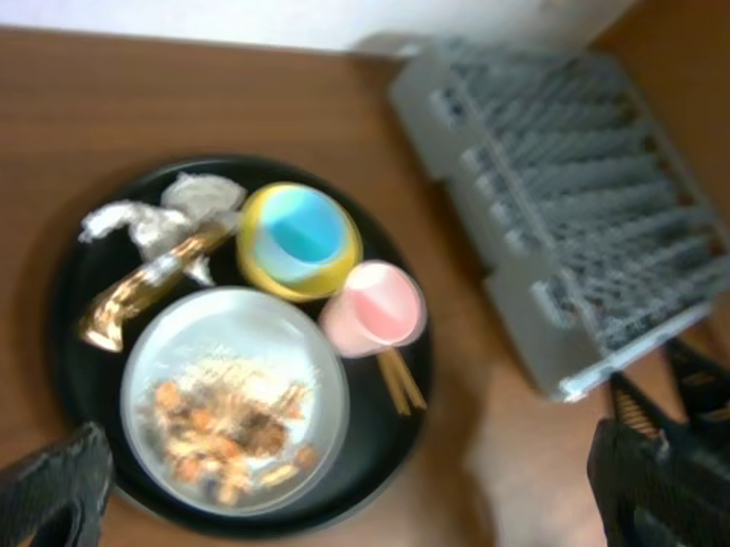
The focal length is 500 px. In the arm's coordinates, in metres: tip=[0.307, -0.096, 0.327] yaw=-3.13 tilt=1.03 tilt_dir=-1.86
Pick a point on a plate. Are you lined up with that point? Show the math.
Plate: pixel (222, 325)
Going straight down, the gripper lands at: (145, 517)
Offset right in the picture ~ 0.034 m
Offset up in the picture ~ 0.155 m
Picture right, in the arm's axes = (cos(yaw), sin(yaw)) = (cos(-3.13), sin(-3.13)) = (-1.000, -0.012)
Picture up, in the arm's axes = (-sin(yaw), cos(yaw)) = (0.012, -1.000)
Move = offset right * picture right + offset up * picture up = 0.034 * (-1.000, -0.012) + 0.155 * (0.012, -1.000) = (-0.032, -0.155) m
Target = tip + move = (0.307, -0.096) + (-0.032, -0.155) = (0.275, -0.251) m
Length of the move = sqrt((-0.032)**2 + (-0.155)**2) = 0.158 m
Lined up (within 0.02 m)? 0.158 >= 0.02, so no
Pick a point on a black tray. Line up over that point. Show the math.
Black tray: pixel (101, 260)
Going straight down, the gripper lands at: (145, 517)
Offset right in the picture ~ -0.076 m
Offset up in the picture ~ 0.195 m
Picture right, in the arm's axes = (cos(yaw), sin(yaw)) = (cos(-3.13), sin(-3.13)) = (-1.000, -0.012)
Picture up, in the arm's axes = (-sin(yaw), cos(yaw)) = (0.012, -1.000)
Move = offset right * picture right + offset up * picture up = -0.076 * (-1.000, -0.012) + 0.195 * (0.012, -1.000) = (0.078, -0.194) m
Target = tip + move = (0.307, -0.096) + (0.078, -0.194) = (0.385, -0.290) m
Length of the move = sqrt(0.078**2 + (-0.194)**2) = 0.209 m
Lined up before moving (within 0.02 m)? 0.209 >= 0.02, so no
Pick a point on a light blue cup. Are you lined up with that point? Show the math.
Light blue cup: pixel (300, 237)
Going straight down, the gripper lands at: (145, 517)
Offset right in the picture ~ 0.079 m
Offset up in the picture ~ 0.226 m
Picture right, in the arm's axes = (cos(yaw), sin(yaw)) = (cos(-3.13), sin(-3.13)) = (-1.000, -0.012)
Picture up, in the arm's axes = (-sin(yaw), cos(yaw)) = (0.012, -1.000)
Move = offset right * picture right + offset up * picture up = 0.079 * (-1.000, -0.012) + 0.226 * (0.012, -1.000) = (-0.076, -0.227) m
Target = tip + move = (0.307, -0.096) + (-0.076, -0.227) = (0.231, -0.323) m
Length of the move = sqrt((-0.076)**2 + (-0.227)**2) = 0.239 m
Lined up (within 0.02 m)? 0.239 >= 0.02, so no
